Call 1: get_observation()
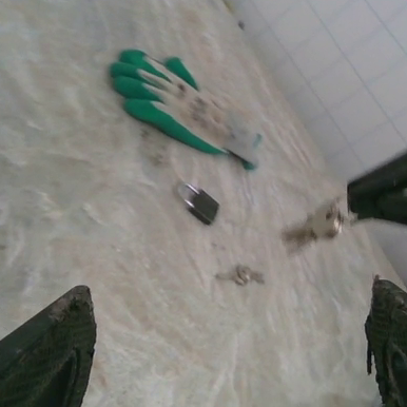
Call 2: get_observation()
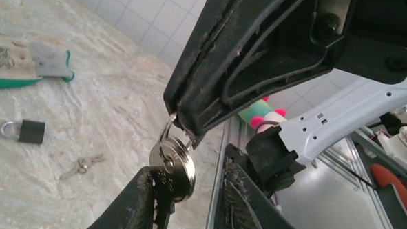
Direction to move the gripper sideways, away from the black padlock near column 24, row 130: right.
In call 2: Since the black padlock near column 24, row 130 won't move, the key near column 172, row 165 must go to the left in the image to meet it.
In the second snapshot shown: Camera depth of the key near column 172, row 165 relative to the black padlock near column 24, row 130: closer.
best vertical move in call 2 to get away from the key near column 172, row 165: down
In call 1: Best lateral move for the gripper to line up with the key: right.
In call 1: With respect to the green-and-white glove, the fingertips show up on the right side of the frame.
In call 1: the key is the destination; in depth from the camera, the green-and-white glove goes closer
